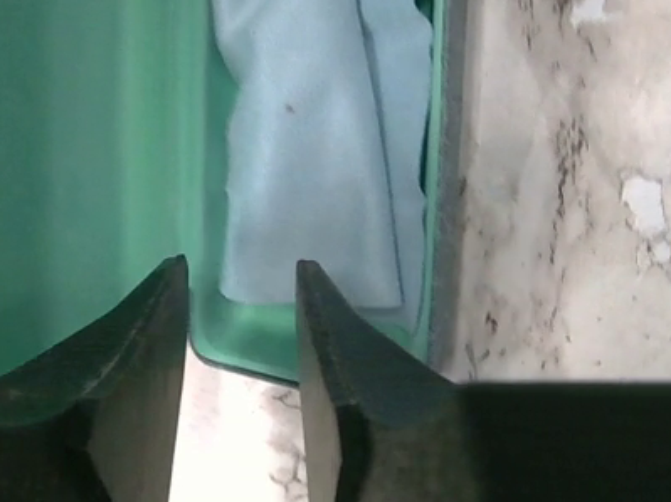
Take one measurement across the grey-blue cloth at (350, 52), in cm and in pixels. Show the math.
True size ≈ 5.1 cm
Endpoints: (222, 52), (429, 52)
Apparent size = 429 − 222 = 207 px
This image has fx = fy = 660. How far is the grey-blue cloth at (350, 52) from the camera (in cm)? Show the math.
Distance = focal length × true size ÷ apparent size = 660 × 5.1 ÷ 207 = 16.3 cm
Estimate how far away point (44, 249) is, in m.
0.136
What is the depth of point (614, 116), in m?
0.136
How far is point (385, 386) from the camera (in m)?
0.078
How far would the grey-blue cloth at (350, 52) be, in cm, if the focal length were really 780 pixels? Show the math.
Distance = focal length × true size ÷ apparent size = 780 × 5.1 ÷ 207 = 19.2 cm
